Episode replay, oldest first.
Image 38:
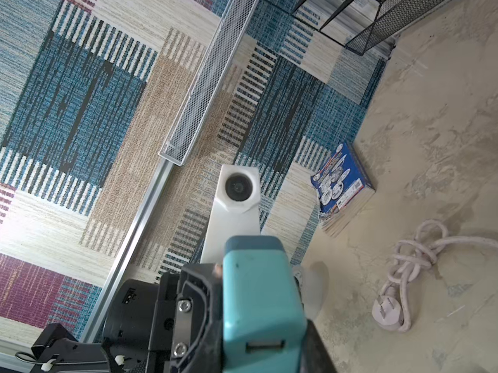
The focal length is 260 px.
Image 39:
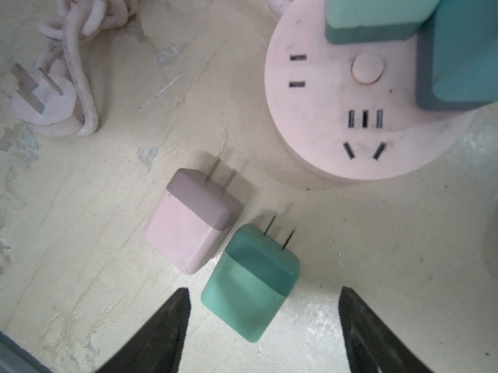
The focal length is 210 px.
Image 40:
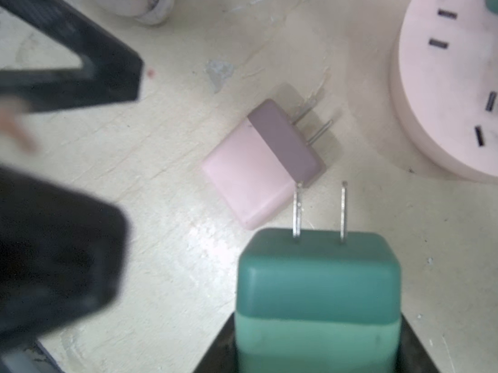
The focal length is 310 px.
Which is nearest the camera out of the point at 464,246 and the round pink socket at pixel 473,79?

the round pink socket at pixel 473,79

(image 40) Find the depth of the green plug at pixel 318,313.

7.2 cm

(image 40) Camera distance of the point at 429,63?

11.3 cm

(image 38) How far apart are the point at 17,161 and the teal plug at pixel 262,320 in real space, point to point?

73.5 cm

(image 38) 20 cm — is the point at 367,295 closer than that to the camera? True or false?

false

